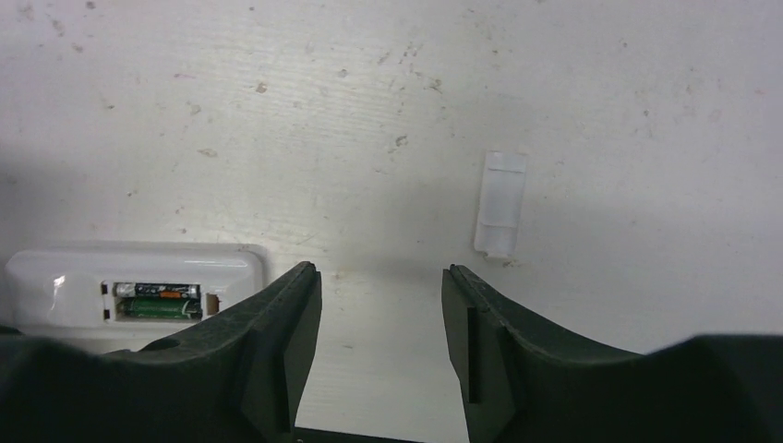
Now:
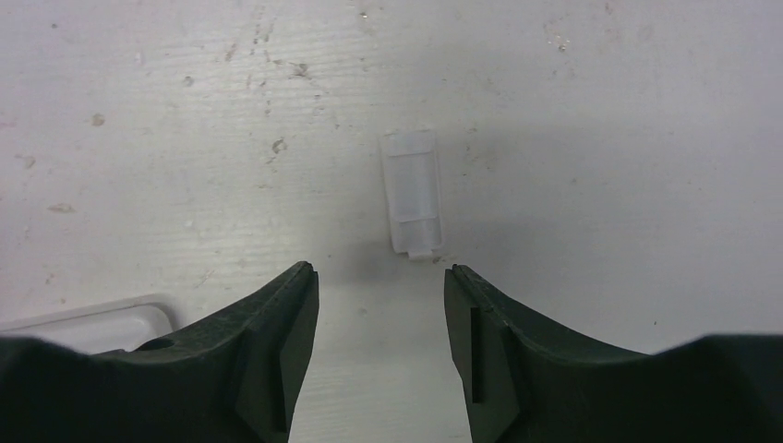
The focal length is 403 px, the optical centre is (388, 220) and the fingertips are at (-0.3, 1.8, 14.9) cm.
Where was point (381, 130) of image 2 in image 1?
[488, 146]
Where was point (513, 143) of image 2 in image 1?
[591, 180]
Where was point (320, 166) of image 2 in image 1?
[431, 164]
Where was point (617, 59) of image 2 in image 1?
[688, 131]
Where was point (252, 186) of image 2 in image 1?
[370, 169]
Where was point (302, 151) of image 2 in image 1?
[419, 149]
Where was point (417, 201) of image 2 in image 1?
[503, 210]
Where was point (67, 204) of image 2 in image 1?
[214, 150]
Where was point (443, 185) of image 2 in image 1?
[527, 202]
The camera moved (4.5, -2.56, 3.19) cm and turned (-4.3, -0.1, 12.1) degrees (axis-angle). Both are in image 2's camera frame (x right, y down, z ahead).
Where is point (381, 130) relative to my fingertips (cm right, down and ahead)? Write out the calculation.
In image 1: (488, 146)
Lens distortion: small
Without the rotation = (488, 146) rotated by (4.3, 0.1, -12.1) degrees = (469, 94)
Shift in x = 469 - 381 = 88 px
Pixels from centre = 469 - 388 = 81 px
Depth = (focal length × move right - pixels from centre × move ahead) / shift = (403 × 4.5 - 81 × 3.19) / 88 = (1813.5 - 258.39) / 88 = 1555.11 / 88 = 17.7 cm
Right of the camera = (x - centre x) × depth / focal length = (381 - 388) × 17.7 / 403 = -0.3 cm
Down from the camera = (y - centre y) × depth / focal length = (130 - 220) × 17.7 / 403 = -4.0 cm
Offset = (right, down, depth) - fingertips = (-0.3, -4.0, 17.7) - (-0.3, 1.8, 14.9) = (0.0, -5.8, 2.8) cm
Would closing now pinch that exact spot? no
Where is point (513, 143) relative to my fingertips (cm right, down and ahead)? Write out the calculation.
In image 1: (591, 180)
Lens distortion: small
Without the rotation = (591, 180) rotated by (4.3, 0.1, -12.1) degrees = (578, 107)
Shift in x = 578 - 513 = 65 px
Pixels from centre = 578 - 388 = 190 px
Depth = (focal length × move right - pixels from centre × move ahead) / shift = (403 × 4.5 - 190 × 3.19) / 65 = (1813.5 - 606.1) / 65 = 1207.4 / 65 = 18.6 cm
Right of the camera = (x - centre x) × depth / focal length = (513 - 388) × 18.6 / 403 = 5.8 cm
Down from the camera = (y - centre y) × depth / focal length = (143 - 220) × 18.6 / 403 = -3.6 cm
Offset = (right, down, depth) - fingertips = (5.8, -3.6, 18.6) - (-0.3, 1.8, 14.9) = (6.1, -5.4, 3.7) cm
Would closing now pinch that exact spot? no
